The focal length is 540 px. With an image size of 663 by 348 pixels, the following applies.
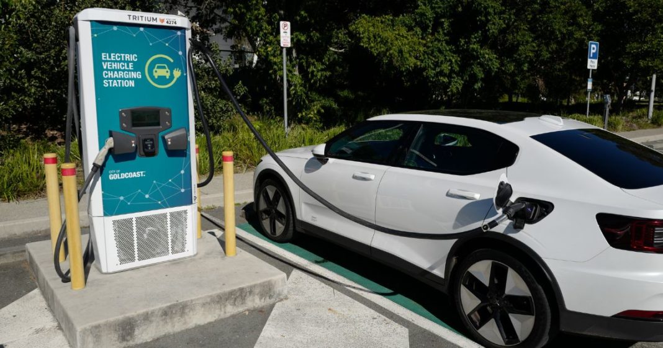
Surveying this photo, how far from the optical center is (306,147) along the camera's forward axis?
20.0 ft

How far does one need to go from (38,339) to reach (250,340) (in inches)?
57.9

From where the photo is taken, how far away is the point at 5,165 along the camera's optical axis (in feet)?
26.0

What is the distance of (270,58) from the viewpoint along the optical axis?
48.6 ft

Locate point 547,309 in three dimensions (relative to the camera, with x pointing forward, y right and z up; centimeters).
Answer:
(333, 132, -83)

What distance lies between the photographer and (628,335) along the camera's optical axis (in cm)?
312

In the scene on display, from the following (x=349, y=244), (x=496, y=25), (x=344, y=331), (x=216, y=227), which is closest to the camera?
(x=344, y=331)

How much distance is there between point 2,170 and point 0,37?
2187 millimetres

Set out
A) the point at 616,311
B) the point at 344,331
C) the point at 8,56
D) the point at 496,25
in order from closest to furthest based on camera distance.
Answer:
the point at 616,311 → the point at 344,331 → the point at 8,56 → the point at 496,25

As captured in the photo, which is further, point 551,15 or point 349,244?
point 551,15

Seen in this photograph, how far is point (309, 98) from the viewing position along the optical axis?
16.3 m

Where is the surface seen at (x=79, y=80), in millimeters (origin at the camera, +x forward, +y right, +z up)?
(4188, -1943, 722)

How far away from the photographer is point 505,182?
11.6 feet

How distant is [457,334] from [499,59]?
53.7ft

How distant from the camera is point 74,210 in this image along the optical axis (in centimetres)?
396

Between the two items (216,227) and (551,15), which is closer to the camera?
(216,227)

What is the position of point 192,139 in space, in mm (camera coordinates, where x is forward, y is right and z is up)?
(4754, -1218, 298)

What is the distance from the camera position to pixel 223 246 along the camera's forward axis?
5.23m

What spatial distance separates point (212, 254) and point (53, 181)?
1.47 m

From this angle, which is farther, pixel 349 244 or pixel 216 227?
pixel 216 227

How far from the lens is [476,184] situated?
3.86 meters

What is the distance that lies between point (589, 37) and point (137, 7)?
17193 millimetres

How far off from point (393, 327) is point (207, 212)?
13.8ft
